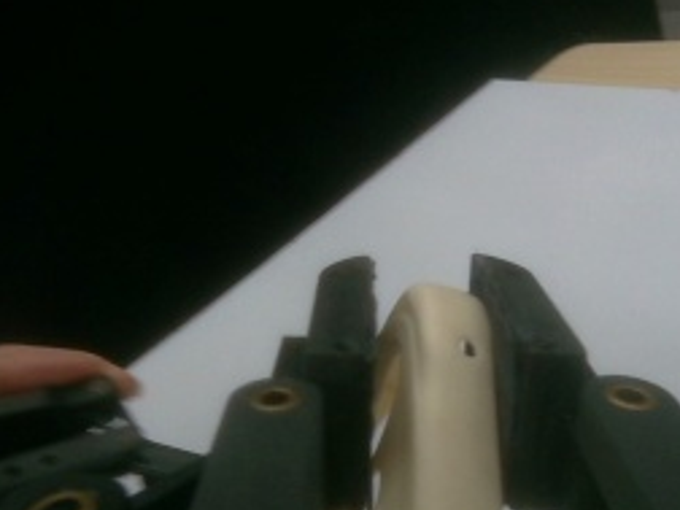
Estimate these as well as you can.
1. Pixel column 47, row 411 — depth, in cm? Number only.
19.1
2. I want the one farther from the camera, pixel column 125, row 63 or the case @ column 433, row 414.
pixel column 125, row 63
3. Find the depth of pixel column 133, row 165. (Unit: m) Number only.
0.845
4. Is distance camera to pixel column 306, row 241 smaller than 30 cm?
nope
